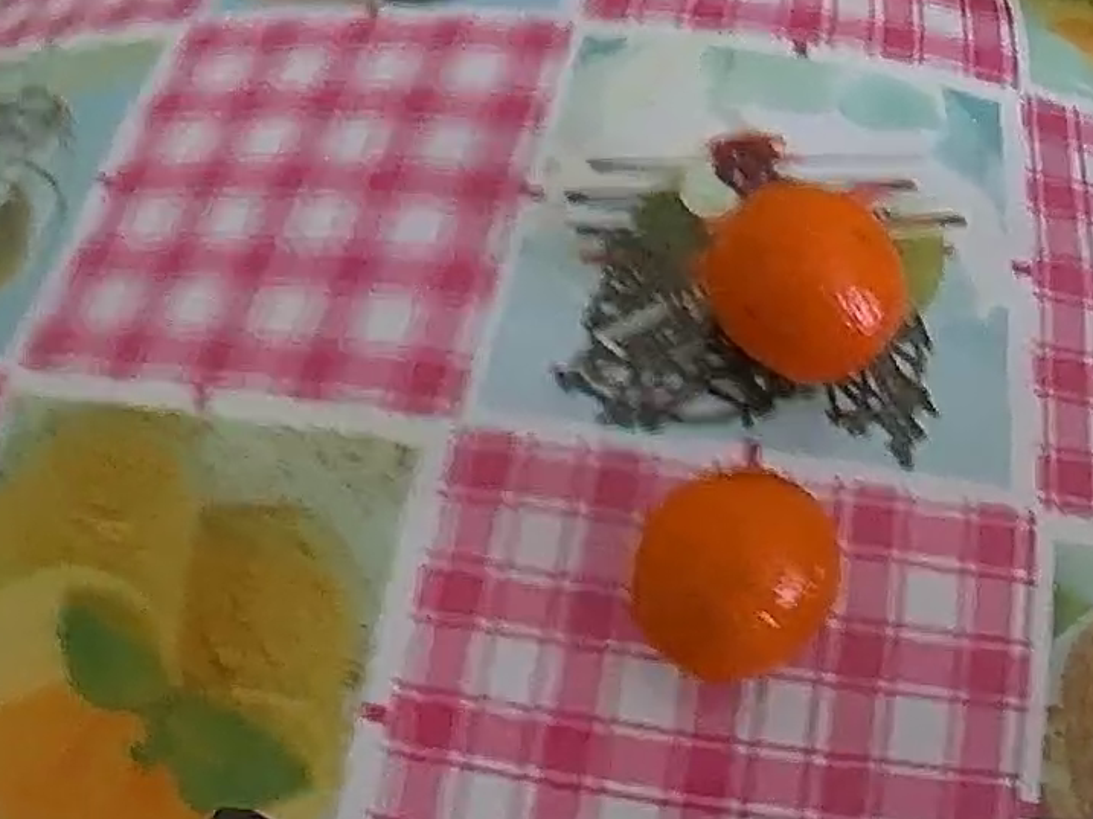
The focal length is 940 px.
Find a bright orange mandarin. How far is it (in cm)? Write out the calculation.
Pixel: (801, 269)
Edges: (735, 209), (880, 354)
Apparent size = sqrt((880 - 735)^2 + (354 - 209)^2) = 205 px
Real size: about 4.0 cm
Depth = focal length * real size / apparent size = 940 * 4.0 / 205 = 18.3 cm
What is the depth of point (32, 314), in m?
0.198
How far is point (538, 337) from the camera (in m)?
0.197
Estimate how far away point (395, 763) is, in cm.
16.8
